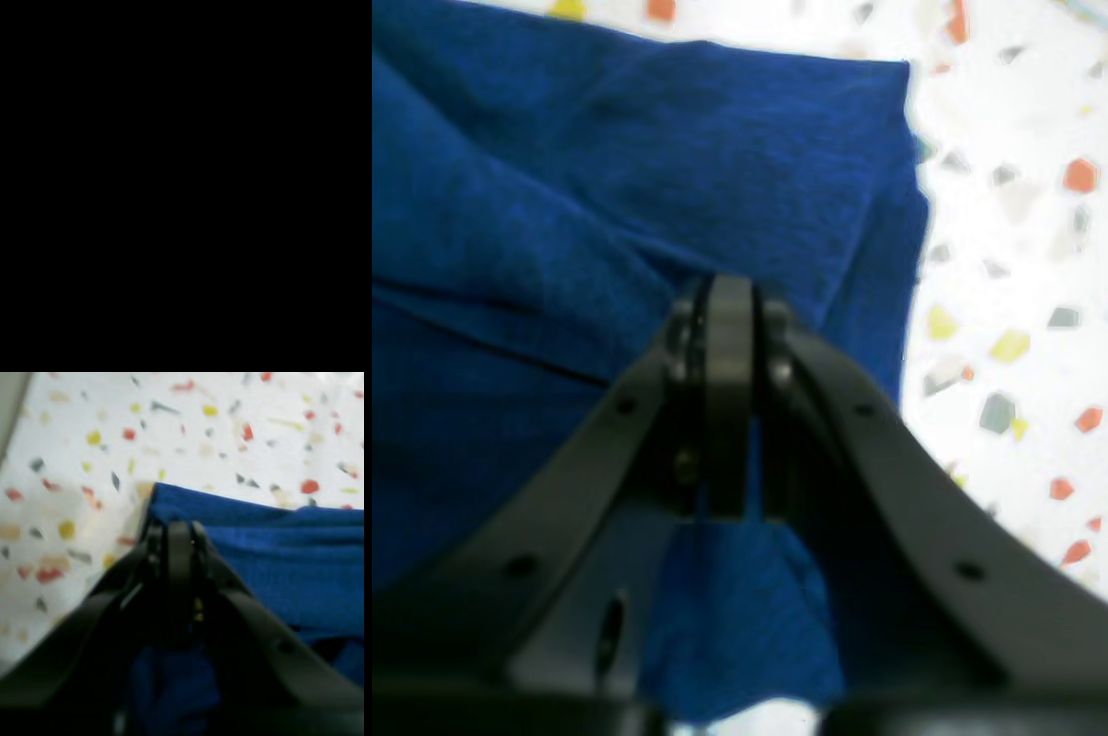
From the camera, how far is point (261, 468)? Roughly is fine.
21 cm

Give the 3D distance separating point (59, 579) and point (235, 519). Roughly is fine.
12 cm

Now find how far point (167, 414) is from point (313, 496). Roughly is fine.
13 cm

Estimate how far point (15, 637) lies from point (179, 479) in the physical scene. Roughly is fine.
15 cm

